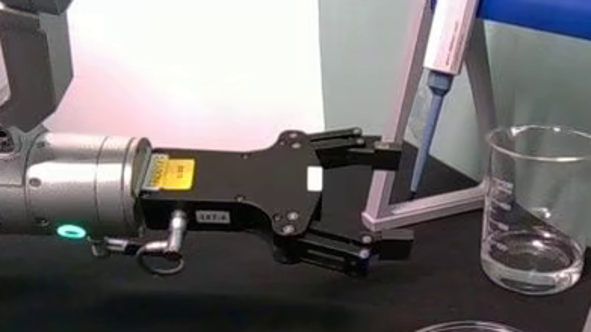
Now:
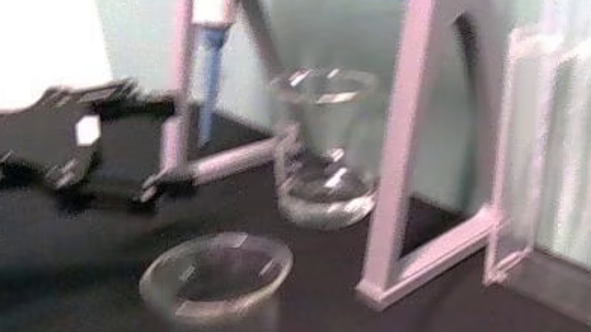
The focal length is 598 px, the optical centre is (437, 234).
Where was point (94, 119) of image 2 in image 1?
[319, 166]
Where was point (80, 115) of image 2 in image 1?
[309, 161]
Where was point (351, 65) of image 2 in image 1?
[575, 123]
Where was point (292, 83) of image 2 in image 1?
[511, 136]
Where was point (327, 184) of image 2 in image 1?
[530, 247]
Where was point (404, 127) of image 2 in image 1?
out of view
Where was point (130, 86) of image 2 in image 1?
[356, 136]
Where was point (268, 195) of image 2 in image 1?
[466, 248]
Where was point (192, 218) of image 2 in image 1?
[391, 264]
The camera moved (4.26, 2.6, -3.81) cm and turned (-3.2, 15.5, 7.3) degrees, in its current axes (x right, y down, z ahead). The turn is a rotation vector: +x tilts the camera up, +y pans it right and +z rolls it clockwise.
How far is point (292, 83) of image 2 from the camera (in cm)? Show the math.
In image 1: (511, 136)
Lens distortion: small
Corrected for the turn = (511, 136) rotated by (3.2, -15.5, -7.3) degrees = (333, 102)
Parallax in x = 333 - 292 = 41 px
Pixels from centre = 333 - 437 = -104 px
Depth = (focal length × move right - pixels from centre × move ahead) / parallax = (598 × 4.26 - (-104) × (-3.81)) / 41 = (2547.48 - 396.24) / 41 = 2151.24 / 41 = 52.5 cm
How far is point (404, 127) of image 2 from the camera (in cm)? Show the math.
In image 1: out of view, so can't triangulate
Depth by eye ≈ 38.3 cm
